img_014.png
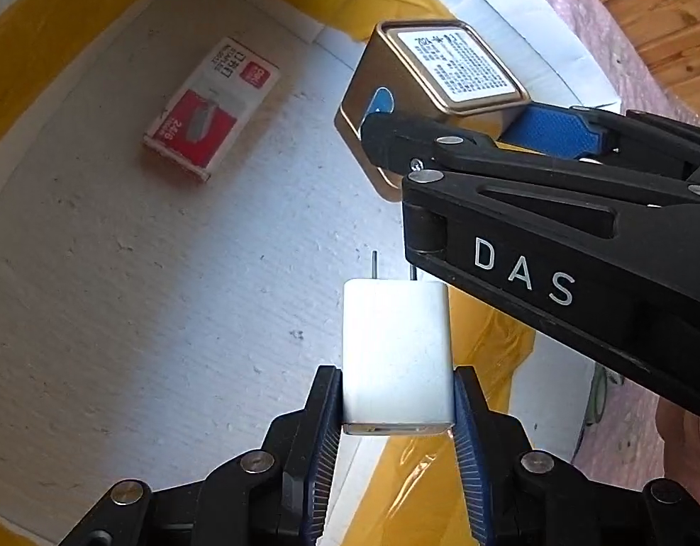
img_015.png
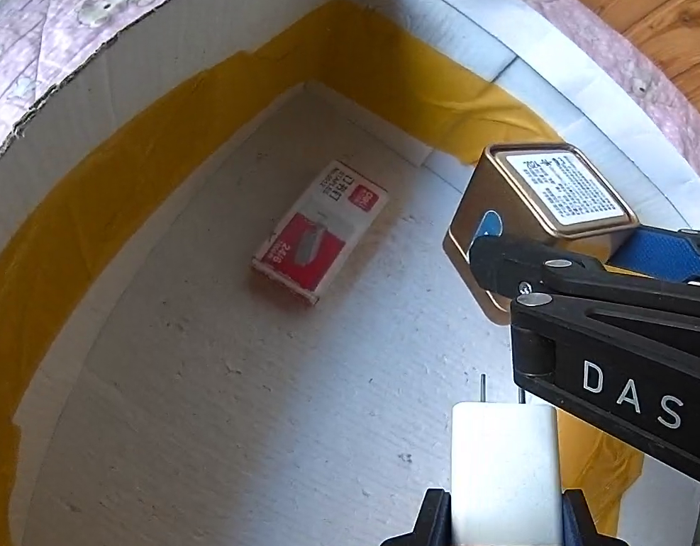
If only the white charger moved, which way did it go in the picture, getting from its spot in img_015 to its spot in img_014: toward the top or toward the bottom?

toward the top

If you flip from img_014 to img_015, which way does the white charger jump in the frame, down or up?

down

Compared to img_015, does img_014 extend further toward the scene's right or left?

right

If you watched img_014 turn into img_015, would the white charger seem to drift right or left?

right

